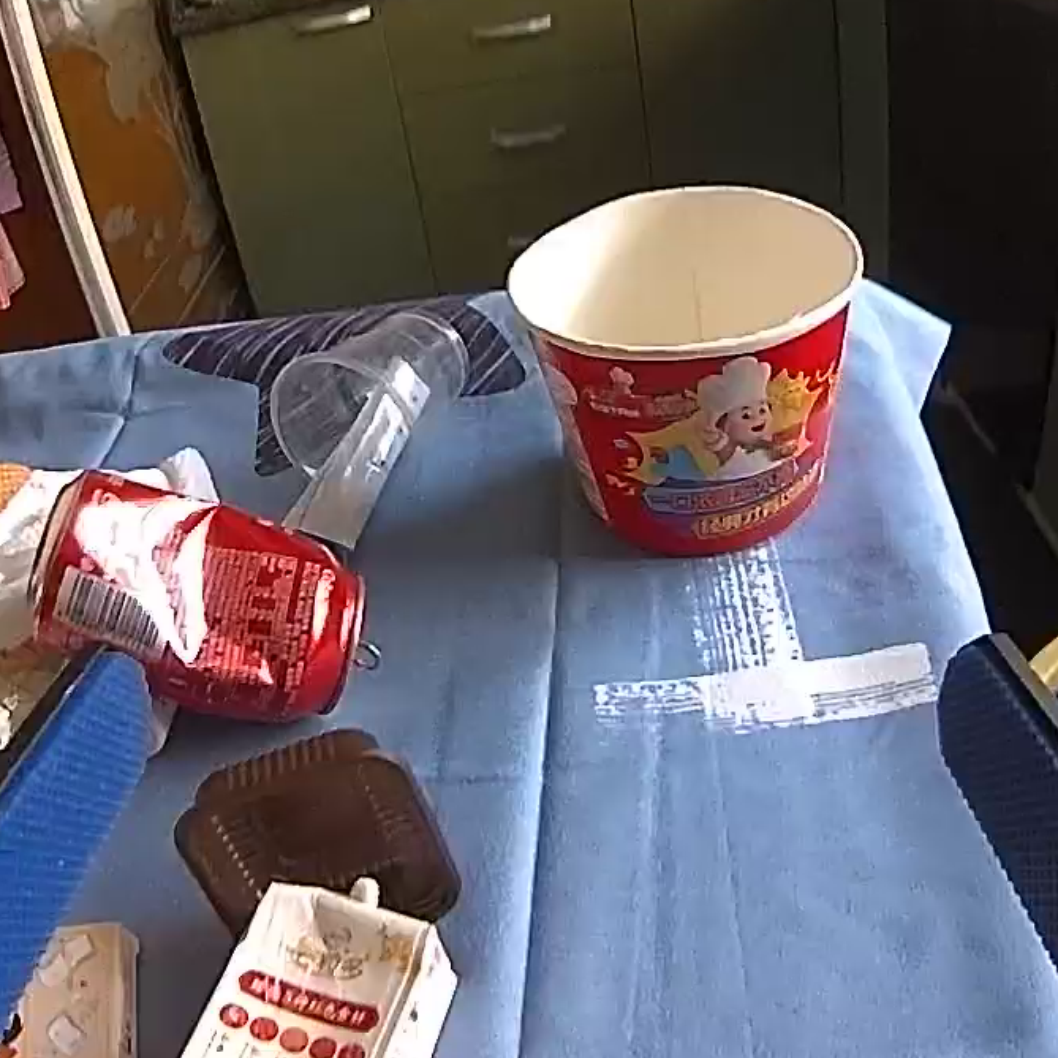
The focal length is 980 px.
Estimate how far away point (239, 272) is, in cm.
205.4
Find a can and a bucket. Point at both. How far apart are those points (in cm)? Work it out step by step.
Can: at (201, 595), depth ≈ 31.1 cm
Bucket: at (691, 374), depth ≈ 32.6 cm
Gap across the image ≈ 18.2 cm
Depth gap = 32.6 − 31.1 = 1.5 cm
Total distance = √(gap across the image² + depth gap²) = √(18.2² + 1.5²) = 18.3 cm
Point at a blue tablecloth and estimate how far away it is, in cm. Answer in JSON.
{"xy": [794, 927], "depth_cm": 24.0}
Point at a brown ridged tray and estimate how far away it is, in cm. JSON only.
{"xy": [320, 824], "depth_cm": 24.8}
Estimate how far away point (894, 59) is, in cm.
148.4
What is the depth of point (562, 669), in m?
0.343
